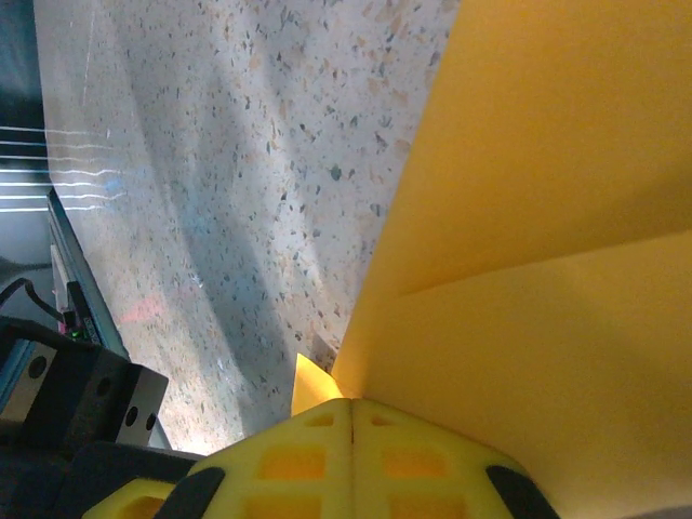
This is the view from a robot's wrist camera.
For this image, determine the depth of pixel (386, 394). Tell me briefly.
From the lens, pixel (386, 394) is about 0.088m away.
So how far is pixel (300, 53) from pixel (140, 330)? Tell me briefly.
The distance of pixel (300, 53) from pixel (140, 330) is about 0.217m.
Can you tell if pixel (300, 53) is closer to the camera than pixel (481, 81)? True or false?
false
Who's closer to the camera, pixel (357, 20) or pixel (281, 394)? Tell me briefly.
In the comparison between pixel (357, 20) and pixel (281, 394), the closer to the camera is pixel (357, 20).
